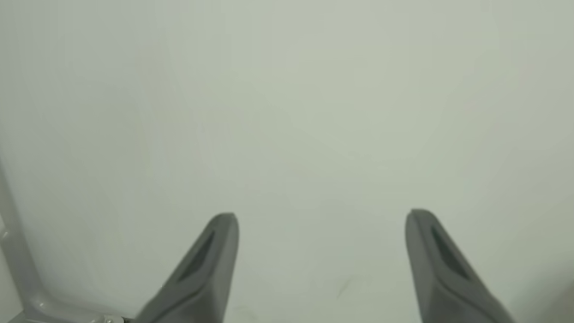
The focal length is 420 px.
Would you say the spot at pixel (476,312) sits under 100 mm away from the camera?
Yes.
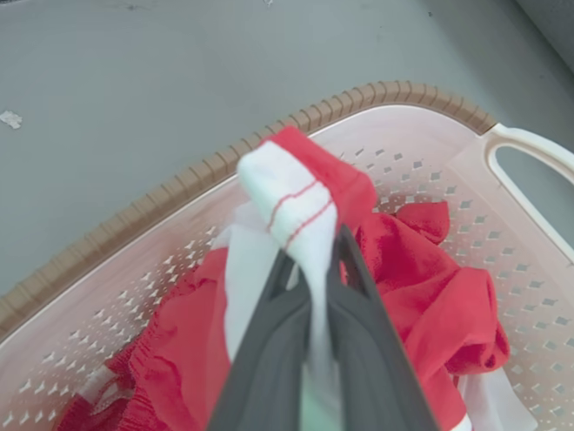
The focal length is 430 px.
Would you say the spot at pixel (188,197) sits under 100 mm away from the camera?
No.
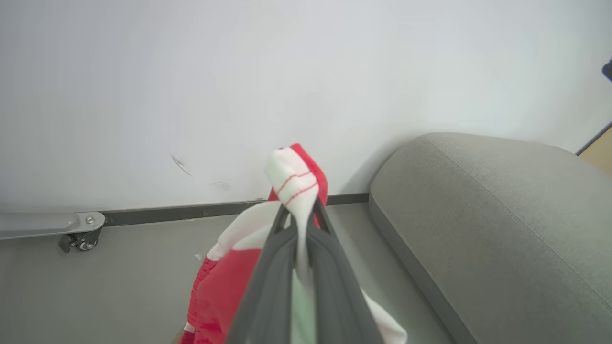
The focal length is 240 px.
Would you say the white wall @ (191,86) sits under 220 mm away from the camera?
No.
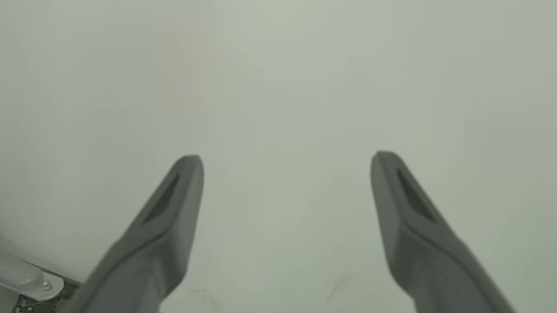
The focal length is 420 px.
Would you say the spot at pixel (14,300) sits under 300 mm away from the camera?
No.
